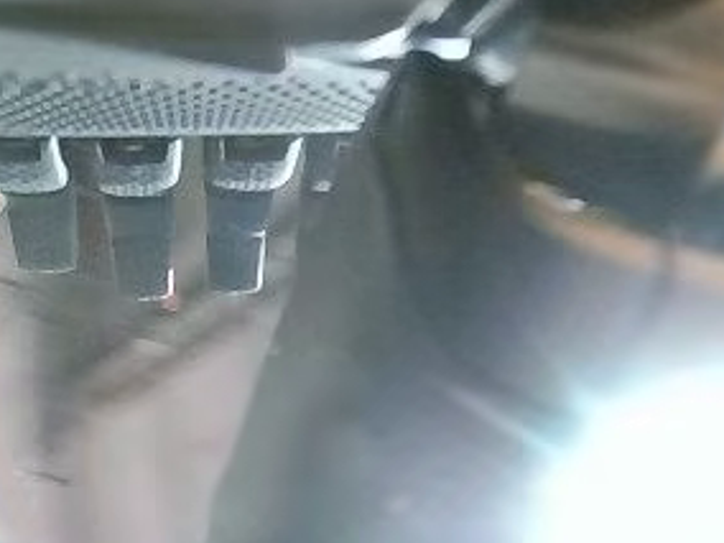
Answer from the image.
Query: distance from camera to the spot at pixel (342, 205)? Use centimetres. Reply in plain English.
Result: Its depth is about 7.4 centimeters.
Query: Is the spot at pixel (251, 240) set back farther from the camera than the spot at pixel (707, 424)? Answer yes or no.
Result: yes
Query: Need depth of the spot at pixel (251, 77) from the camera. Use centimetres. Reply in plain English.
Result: Somewhere near 7.8 centimeters.
